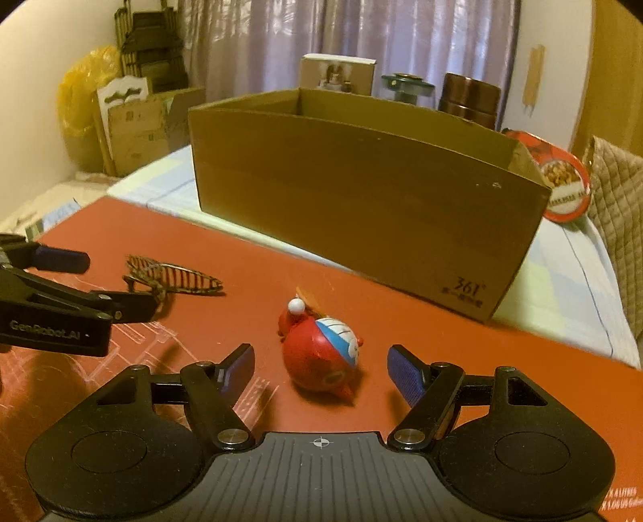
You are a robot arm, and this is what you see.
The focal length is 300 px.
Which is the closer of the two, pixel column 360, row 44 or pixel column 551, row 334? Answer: Closer: pixel column 551, row 334
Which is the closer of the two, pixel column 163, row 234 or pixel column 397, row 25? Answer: Closer: pixel column 163, row 234
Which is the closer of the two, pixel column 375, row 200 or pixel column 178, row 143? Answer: Closer: pixel column 375, row 200
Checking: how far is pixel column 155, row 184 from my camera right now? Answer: Roughly 395 mm.
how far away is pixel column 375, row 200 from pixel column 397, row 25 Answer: approx 1346 mm
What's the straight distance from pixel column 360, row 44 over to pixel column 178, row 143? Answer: They're about 918 mm apart.
